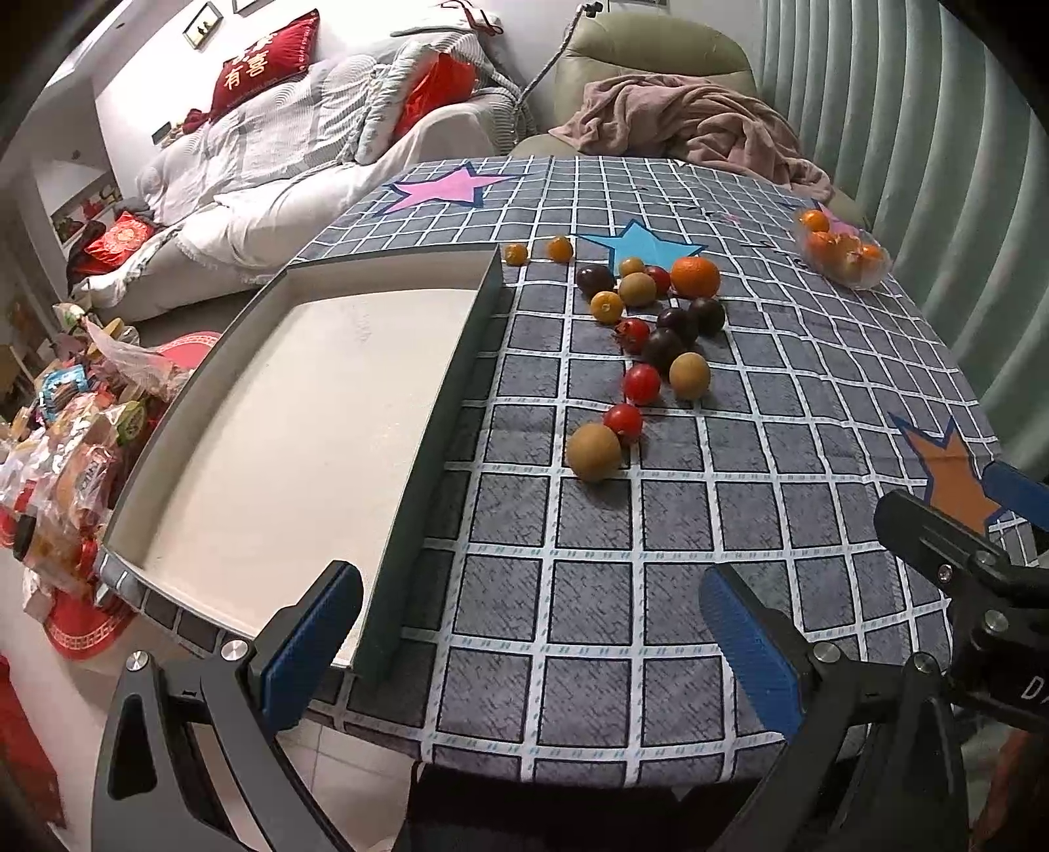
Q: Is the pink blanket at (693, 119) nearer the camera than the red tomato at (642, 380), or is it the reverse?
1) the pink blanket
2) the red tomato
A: 2) the red tomato
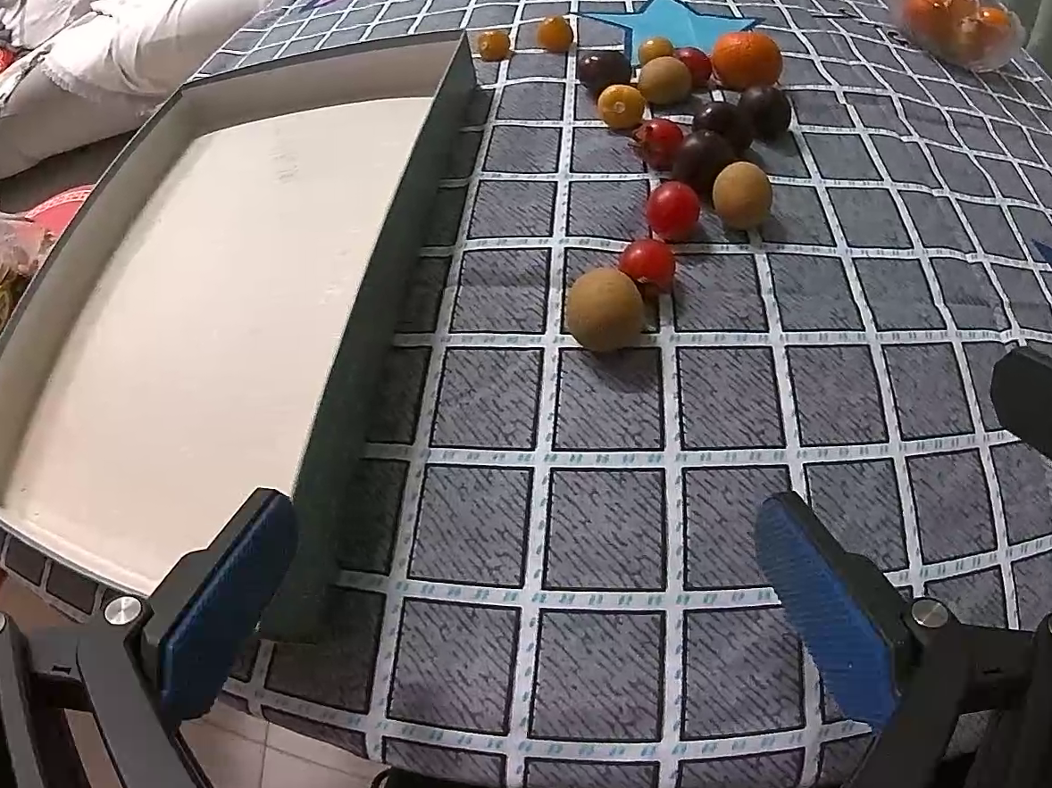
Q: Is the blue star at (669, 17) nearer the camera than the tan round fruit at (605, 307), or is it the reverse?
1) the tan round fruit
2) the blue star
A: 1) the tan round fruit
